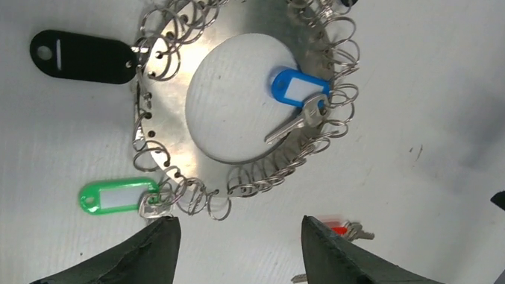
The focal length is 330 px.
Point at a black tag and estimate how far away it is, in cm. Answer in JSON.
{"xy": [81, 57], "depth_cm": 15.0}
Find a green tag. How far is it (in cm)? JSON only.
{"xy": [116, 197], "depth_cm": 19.6}
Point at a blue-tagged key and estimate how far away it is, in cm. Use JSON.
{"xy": [294, 86], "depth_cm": 21.0}
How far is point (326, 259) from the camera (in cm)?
10.5
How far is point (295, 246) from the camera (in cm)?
29.5
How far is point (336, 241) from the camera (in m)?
0.107
